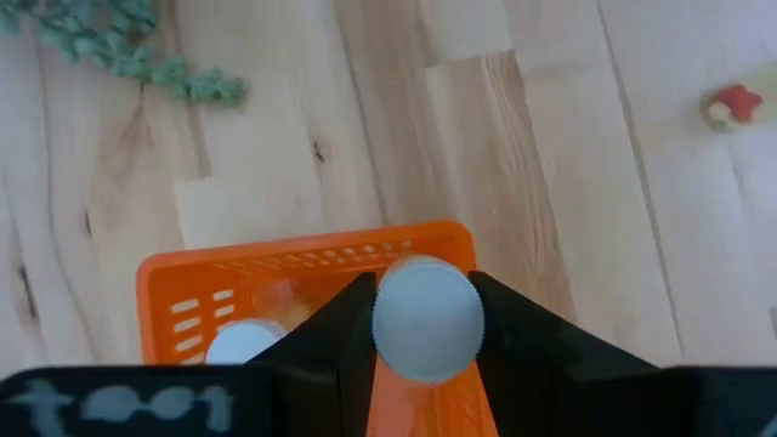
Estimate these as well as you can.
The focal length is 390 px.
Query: Give the distance from the end effector fingertips to the white cap @ (427, 318). A rough figure will do.
Result: It measures 23 millimeters.
